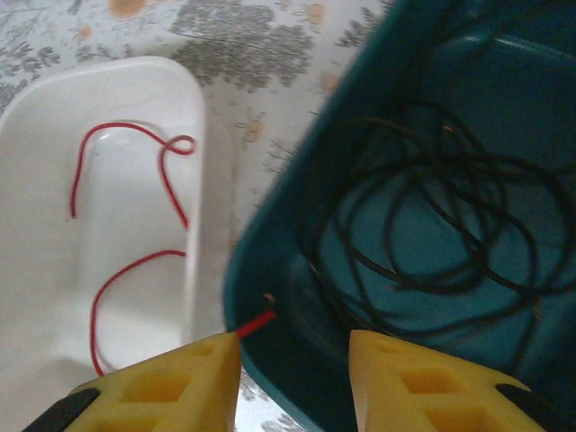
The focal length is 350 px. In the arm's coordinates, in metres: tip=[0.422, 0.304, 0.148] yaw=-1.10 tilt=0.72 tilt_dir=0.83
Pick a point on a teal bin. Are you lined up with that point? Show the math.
Teal bin: pixel (500, 67)
Spot straight below the gripper: (355, 319)
Gap right in the image ≈ 0.096 m
Gap up in the image ≈ 0.143 m
Image right, in the arm's axes = (cos(yaw), sin(yaw)) = (cos(-1.10), sin(-1.10)) = (0.454, -0.891)
Image up, in the arm's axes = (-sin(yaw), cos(yaw)) = (0.891, 0.454)
Move = gap right × image right + gap up × image up = 0.096 × (0.454, -0.891) + 0.143 × (0.891, 0.454) = (0.171, -0.021) m
Target = tip + move = (0.422, 0.304) + (0.171, -0.021) = (0.593, 0.283) m
Distance to move = √(0.171² + (-0.021)²) = 0.172 m
Lined up (within 0.02 m)? 0.172 ≥ 0.02, so no
